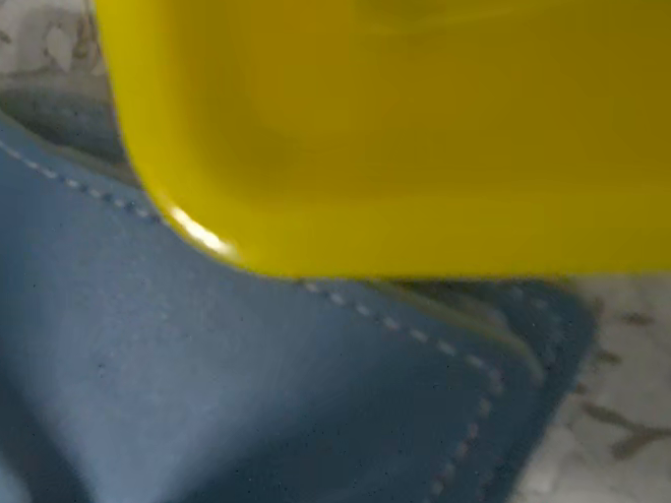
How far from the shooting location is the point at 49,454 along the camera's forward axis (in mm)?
90

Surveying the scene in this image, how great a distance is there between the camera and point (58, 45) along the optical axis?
0.089 meters

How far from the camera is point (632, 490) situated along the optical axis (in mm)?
96

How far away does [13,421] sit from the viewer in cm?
9.0

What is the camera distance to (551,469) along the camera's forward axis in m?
0.097

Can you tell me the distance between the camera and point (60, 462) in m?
0.090

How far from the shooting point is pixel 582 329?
8.5 cm
